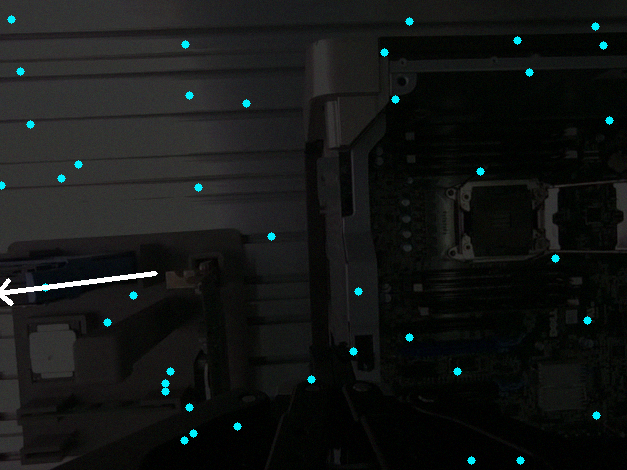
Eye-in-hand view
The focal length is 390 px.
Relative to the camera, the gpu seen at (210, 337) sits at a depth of 29.8 cm.
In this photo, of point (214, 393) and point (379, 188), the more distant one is point (379, 188).
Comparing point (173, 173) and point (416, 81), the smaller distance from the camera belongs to point (416, 81).
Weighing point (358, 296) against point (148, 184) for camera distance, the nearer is point (358, 296).
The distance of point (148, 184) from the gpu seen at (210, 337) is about 16.7 cm.
